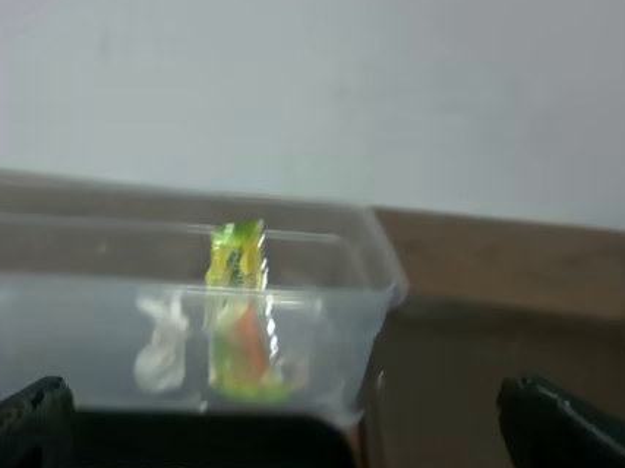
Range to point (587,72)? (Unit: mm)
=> around 577 millimetres
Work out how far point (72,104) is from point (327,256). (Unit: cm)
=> around 37.5 centimetres
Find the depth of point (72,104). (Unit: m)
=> around 0.541 metres
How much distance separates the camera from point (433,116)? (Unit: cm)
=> around 58.4 centimetres
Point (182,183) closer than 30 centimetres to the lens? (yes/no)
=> no
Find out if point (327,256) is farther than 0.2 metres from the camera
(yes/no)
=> yes
